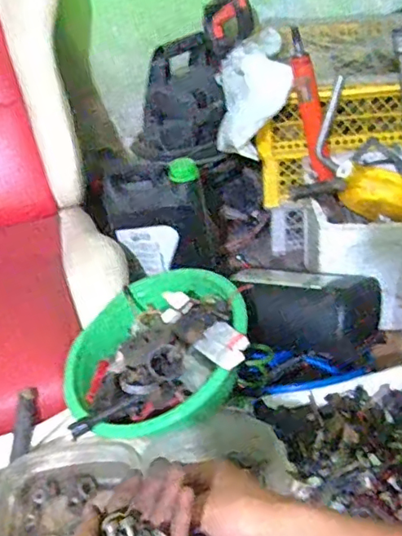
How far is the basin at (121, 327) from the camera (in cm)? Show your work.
Edge pixels: (64, 373), (236, 373)
Physical size ≈ 24.8 cm
Size in pixels = 236 - 64 = 172 px
Focal length ≈ 530 px
Distance = focal length * physical size / size in pixels = 530 * 24.8 / 172 = 76.4 cm
